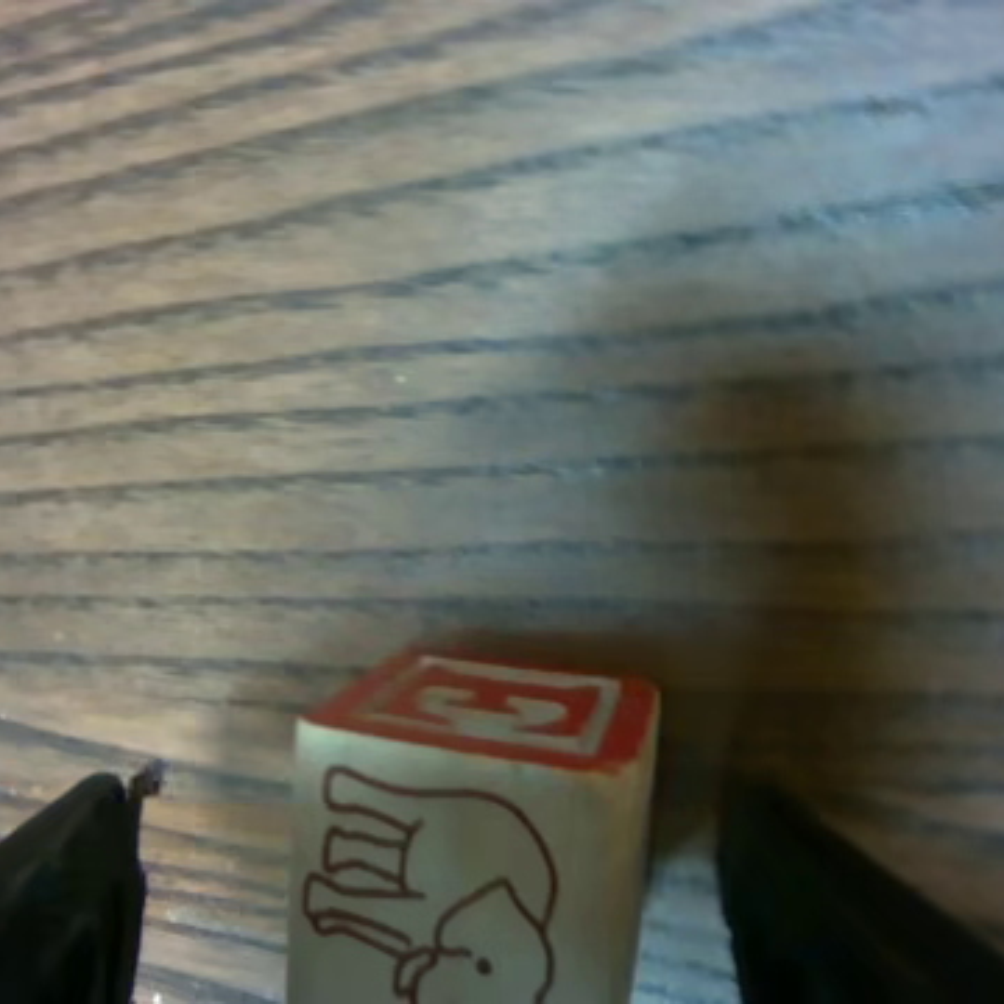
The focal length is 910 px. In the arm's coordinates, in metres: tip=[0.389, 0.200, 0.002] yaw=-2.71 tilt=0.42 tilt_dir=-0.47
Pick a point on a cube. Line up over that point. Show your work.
Cube: pixel (472, 762)
Spot straight below the gripper: (452, 830)
Gap right in the image ≈ 0.007 m
Gap up in the image ≈ 0.015 m
Image right, in the arm's axes = (cos(yaw), sin(yaw)) = (cos(-2.71), sin(-2.71)) = (-0.908, -0.418)
Image up, in the arm's axes = (-sin(yaw), cos(yaw)) = (0.418, -0.908)
Move = gap right × image right + gap up × image up = 0.007 × (-0.908, -0.418) + 0.015 × (0.418, -0.908) = (0.000, -0.017) m
Target = tip + move = (0.389, 0.200) + (0.000, -0.017) = (0.389, 0.183) m
Distance to move = √(0.000² + (-0.017)²) = 0.017 m
Already lined up (within 0.02 m)? 0.017 < 0.02, so yes
